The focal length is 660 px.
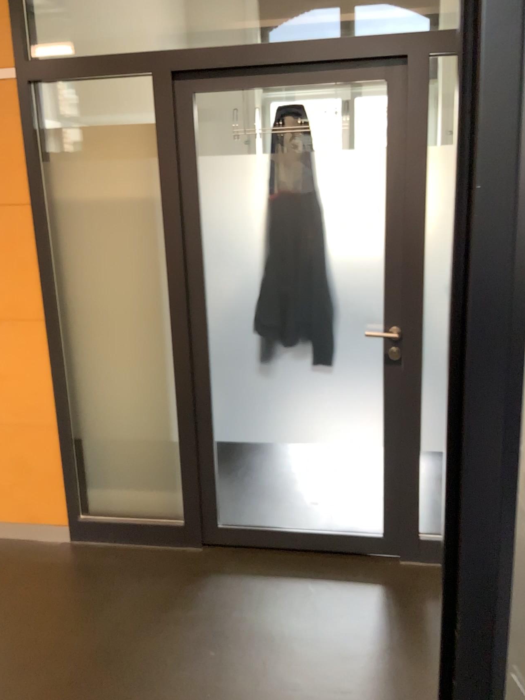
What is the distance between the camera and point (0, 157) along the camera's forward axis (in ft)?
9.14

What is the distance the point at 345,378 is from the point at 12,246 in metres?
1.54

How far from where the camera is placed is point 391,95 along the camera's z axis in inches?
97.1

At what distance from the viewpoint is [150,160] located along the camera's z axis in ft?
9.12

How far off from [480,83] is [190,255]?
209 cm

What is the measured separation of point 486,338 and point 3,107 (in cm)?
259

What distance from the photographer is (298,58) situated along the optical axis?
248 centimetres

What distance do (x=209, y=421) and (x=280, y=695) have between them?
115 centimetres

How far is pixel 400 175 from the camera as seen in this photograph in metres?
2.52

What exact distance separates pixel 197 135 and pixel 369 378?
122 centimetres

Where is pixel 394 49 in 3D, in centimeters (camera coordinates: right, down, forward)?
(48, -109, 239)

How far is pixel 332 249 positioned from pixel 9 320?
147cm

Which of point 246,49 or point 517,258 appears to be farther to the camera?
point 246,49

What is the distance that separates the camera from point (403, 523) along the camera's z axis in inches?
114

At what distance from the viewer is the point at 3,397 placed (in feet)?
10.1

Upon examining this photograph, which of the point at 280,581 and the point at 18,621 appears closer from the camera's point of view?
the point at 18,621

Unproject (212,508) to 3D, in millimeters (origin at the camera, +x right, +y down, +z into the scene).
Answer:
(-234, 742, 3109)

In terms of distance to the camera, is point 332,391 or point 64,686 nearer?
point 64,686

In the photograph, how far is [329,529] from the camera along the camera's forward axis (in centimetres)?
311

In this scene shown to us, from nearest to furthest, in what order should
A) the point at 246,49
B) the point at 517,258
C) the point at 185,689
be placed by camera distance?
1. the point at 517,258
2. the point at 185,689
3. the point at 246,49

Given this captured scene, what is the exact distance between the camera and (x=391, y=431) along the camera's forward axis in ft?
9.15

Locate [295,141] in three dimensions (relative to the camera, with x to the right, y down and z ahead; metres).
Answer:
(0.13, -0.84, 2.67)

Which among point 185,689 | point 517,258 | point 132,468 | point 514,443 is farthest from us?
point 132,468
